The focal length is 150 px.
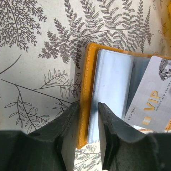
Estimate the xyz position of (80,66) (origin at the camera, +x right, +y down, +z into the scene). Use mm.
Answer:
(-5, -18, 147)

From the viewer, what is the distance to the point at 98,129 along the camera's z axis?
6.16 inches

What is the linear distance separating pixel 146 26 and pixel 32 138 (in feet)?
0.67

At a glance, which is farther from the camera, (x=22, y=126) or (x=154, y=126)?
(x=154, y=126)

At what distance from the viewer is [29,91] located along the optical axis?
0.12 metres

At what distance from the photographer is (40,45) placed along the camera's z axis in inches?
4.79

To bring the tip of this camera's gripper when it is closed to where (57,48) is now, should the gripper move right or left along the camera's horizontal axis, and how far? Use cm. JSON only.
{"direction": "left", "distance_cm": 2.6}

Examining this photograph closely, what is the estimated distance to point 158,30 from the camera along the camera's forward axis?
214 mm

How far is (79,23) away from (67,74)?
0.155ft

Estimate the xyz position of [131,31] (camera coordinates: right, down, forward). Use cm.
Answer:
(5.4, -6.4, 18.0)

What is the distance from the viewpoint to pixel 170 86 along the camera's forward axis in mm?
169

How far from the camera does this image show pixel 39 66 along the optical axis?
12.4 centimetres

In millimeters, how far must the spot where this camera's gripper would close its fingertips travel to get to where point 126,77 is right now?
55

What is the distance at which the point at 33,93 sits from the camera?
4.94 inches

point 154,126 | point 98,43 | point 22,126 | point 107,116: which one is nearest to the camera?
point 107,116

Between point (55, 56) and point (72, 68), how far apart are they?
0.065 ft

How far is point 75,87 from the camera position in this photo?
0.15 m

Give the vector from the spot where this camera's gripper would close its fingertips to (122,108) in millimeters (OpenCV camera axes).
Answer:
(40, 6, 27)

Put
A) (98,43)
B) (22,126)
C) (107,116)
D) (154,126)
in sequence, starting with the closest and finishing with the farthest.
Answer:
(107,116), (22,126), (98,43), (154,126)

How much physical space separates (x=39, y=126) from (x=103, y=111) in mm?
59

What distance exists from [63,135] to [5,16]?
89 millimetres

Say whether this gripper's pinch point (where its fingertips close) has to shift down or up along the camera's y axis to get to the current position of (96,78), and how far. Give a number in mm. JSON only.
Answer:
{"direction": "up", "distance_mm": 26}

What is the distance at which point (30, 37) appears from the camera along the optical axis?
0.12 m

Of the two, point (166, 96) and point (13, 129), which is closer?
point (13, 129)

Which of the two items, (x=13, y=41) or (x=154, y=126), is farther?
(x=154, y=126)

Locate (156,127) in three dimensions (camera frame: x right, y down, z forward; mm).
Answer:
(88, 52, 185)

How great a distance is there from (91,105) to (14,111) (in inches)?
2.62
